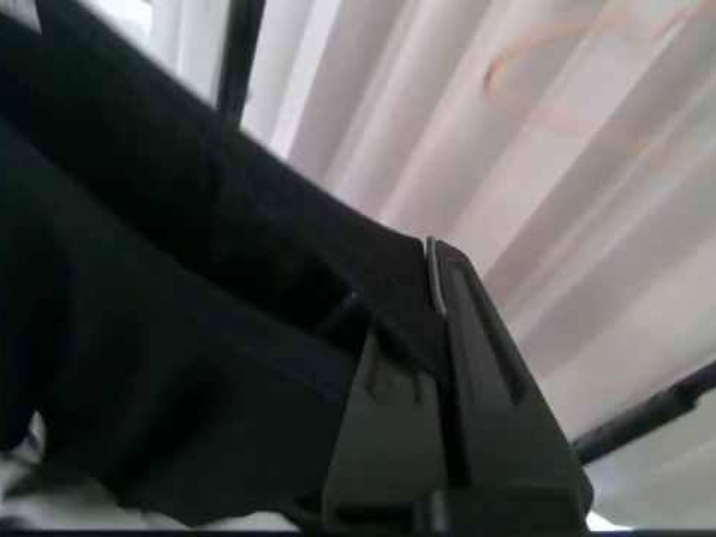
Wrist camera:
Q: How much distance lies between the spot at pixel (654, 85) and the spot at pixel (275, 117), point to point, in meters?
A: 1.025
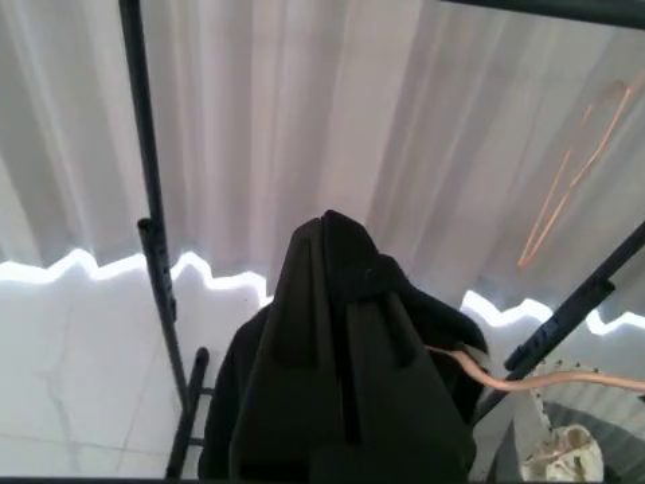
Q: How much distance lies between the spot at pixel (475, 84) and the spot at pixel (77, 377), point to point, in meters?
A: 1.277
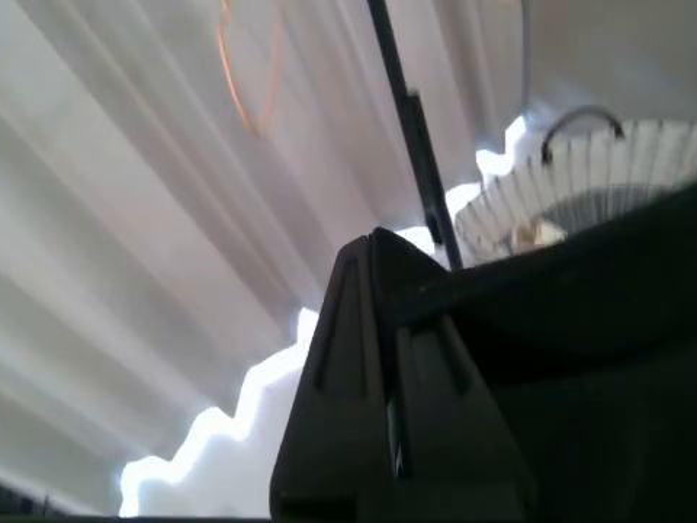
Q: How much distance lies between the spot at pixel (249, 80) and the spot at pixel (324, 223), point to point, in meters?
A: 0.455
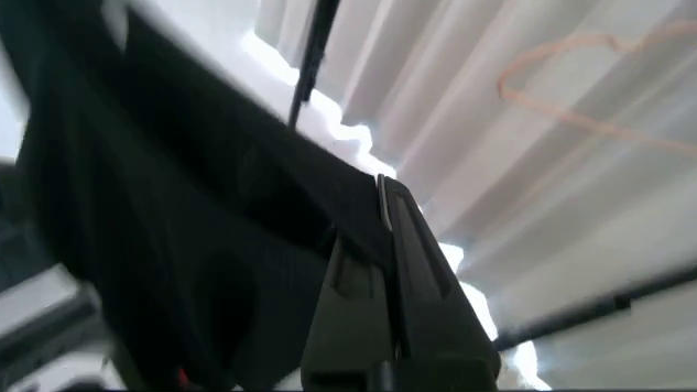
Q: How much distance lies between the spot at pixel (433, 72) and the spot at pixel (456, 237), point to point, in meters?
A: 0.602
